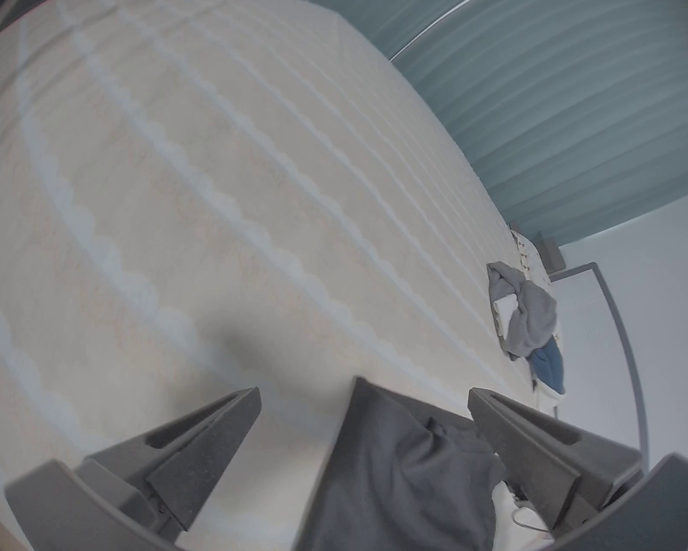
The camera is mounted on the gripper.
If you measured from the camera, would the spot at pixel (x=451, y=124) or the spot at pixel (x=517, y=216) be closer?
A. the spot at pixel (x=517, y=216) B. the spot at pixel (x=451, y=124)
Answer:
B. the spot at pixel (x=451, y=124)
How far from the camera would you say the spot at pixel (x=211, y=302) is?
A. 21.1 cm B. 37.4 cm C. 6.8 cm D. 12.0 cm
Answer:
D. 12.0 cm
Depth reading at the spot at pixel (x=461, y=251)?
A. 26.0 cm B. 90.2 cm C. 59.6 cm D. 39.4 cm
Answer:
D. 39.4 cm
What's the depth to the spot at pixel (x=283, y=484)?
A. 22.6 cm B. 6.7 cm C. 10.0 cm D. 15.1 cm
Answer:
C. 10.0 cm
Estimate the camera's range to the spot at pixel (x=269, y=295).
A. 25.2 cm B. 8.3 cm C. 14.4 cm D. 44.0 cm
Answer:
C. 14.4 cm
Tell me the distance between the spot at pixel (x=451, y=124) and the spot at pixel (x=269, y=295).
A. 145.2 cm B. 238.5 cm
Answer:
A. 145.2 cm
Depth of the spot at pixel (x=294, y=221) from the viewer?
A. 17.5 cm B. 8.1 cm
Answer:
A. 17.5 cm
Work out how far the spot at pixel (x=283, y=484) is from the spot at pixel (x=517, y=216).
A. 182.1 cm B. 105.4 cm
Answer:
A. 182.1 cm
